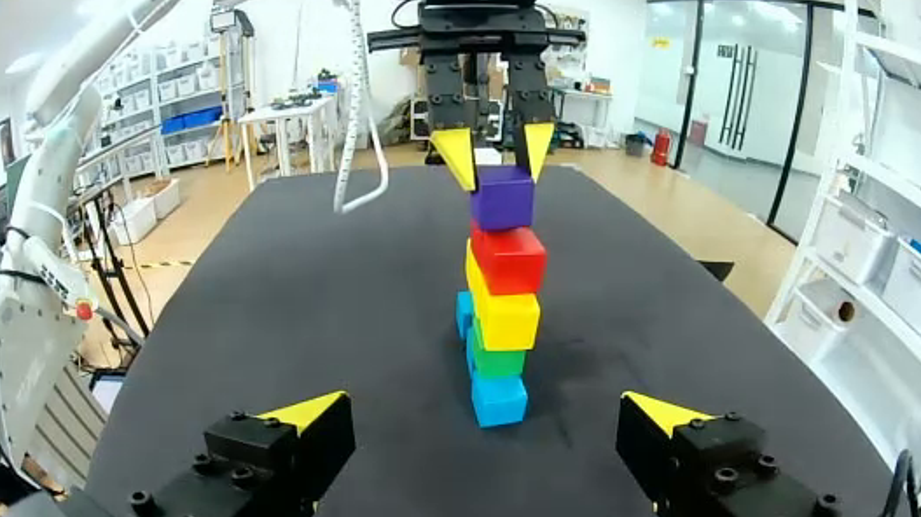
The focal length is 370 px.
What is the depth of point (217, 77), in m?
2.81
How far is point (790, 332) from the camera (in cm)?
119.6
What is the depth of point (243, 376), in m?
0.24
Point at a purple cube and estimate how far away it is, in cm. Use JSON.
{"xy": [505, 198], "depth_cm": 20.3}
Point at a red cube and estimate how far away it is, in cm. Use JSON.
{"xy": [509, 255], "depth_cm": 20.6}
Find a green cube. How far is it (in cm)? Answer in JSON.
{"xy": [493, 364], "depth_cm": 22.8}
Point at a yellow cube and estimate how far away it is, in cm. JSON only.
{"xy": [509, 317], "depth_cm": 20.8}
